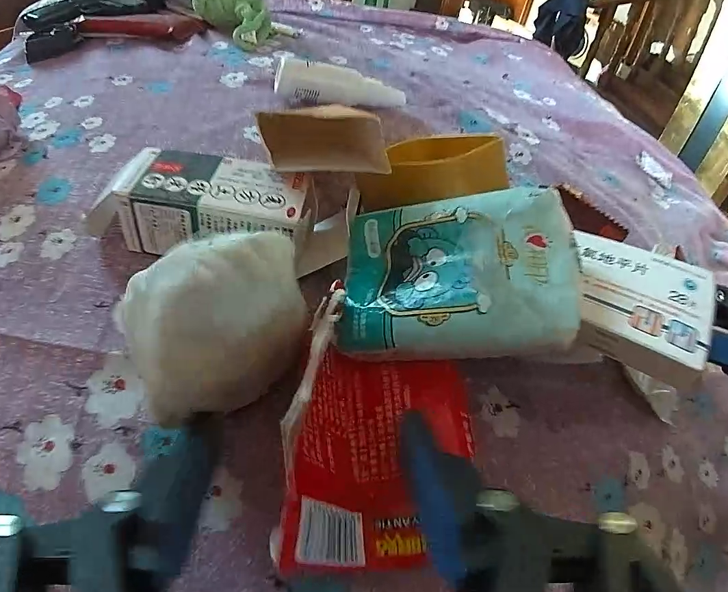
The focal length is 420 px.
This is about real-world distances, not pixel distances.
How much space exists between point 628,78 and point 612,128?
3.014 metres

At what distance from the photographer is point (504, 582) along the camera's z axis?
5.4 cm

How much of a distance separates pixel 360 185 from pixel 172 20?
1.179ft

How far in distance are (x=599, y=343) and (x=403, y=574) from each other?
0.098 metres

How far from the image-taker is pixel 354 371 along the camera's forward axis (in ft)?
0.448

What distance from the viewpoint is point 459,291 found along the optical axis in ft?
0.410

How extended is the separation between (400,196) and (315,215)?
0.114ft

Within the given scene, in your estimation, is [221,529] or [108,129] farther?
[108,129]

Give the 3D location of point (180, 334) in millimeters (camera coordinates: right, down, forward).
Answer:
(-45, 9, 95)

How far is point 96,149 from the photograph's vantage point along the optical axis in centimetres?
20.7

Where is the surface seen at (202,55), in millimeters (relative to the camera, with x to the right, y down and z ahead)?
(-142, -227, 324)

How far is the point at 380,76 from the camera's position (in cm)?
36.0

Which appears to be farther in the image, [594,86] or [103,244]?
[594,86]

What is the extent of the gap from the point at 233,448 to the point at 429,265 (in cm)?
8.7

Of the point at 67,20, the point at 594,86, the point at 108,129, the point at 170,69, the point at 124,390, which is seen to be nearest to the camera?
the point at 124,390

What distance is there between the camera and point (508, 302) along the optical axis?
4.69 inches

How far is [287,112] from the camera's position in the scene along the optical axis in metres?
0.139

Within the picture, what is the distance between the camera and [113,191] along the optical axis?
0.141 meters

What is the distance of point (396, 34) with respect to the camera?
0.501 metres

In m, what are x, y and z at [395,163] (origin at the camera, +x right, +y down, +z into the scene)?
(0.015, -0.057, 0.176)

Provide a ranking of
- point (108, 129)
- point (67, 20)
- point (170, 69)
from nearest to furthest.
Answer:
point (108, 129) < point (170, 69) < point (67, 20)

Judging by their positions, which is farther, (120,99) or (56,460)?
(120,99)

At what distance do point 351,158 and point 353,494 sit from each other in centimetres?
11.6
